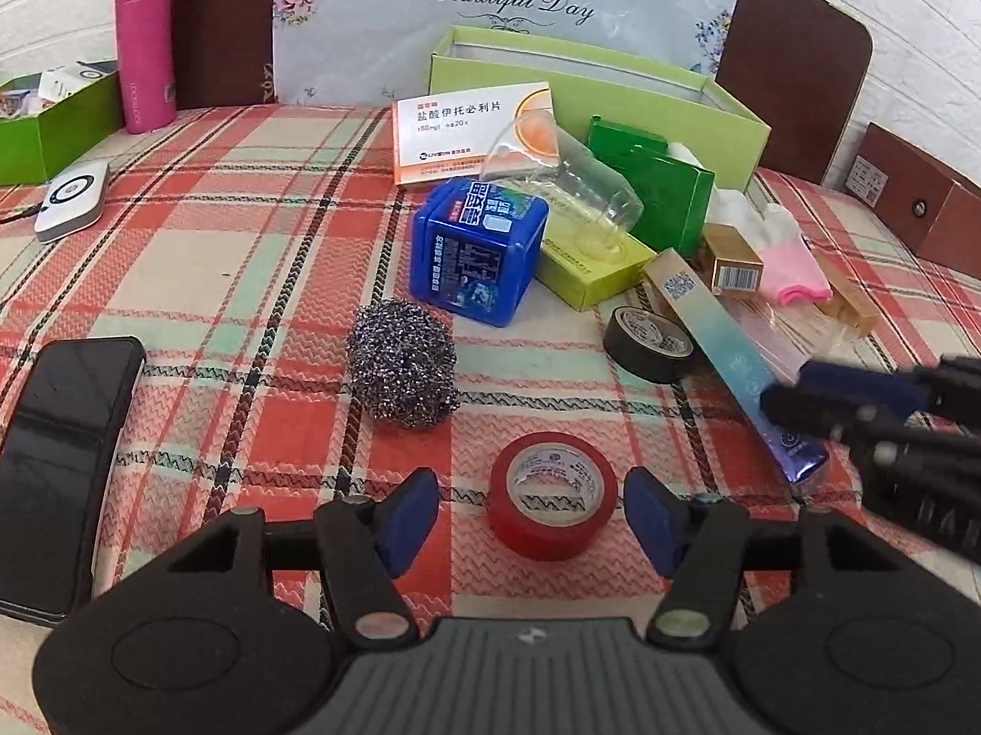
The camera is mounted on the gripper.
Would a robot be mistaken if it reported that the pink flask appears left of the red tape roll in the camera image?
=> no
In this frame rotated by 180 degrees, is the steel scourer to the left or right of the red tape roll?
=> right
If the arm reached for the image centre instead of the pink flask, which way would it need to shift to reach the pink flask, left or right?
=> left
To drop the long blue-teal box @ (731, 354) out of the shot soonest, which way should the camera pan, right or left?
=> left
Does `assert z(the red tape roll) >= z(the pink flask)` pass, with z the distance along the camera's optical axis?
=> no
